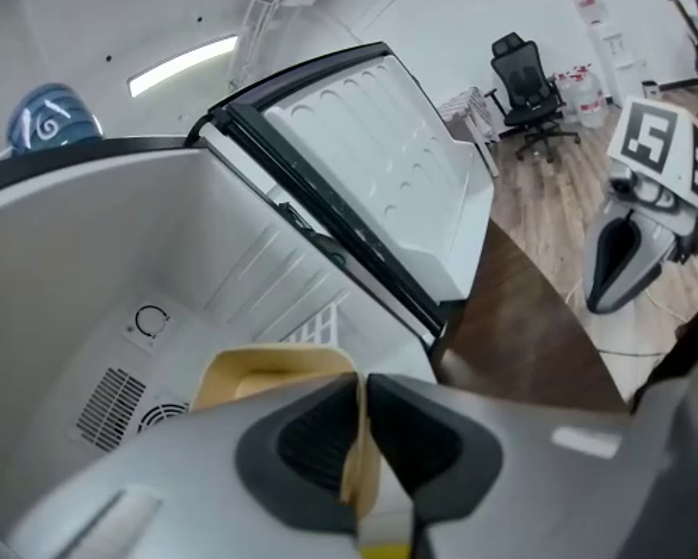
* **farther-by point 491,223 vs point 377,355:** 0.10 m
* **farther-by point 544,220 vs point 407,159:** 0.78 m
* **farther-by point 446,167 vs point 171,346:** 0.16 m
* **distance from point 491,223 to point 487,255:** 0.11 m
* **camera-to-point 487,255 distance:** 0.42 m
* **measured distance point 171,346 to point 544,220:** 1.87 m
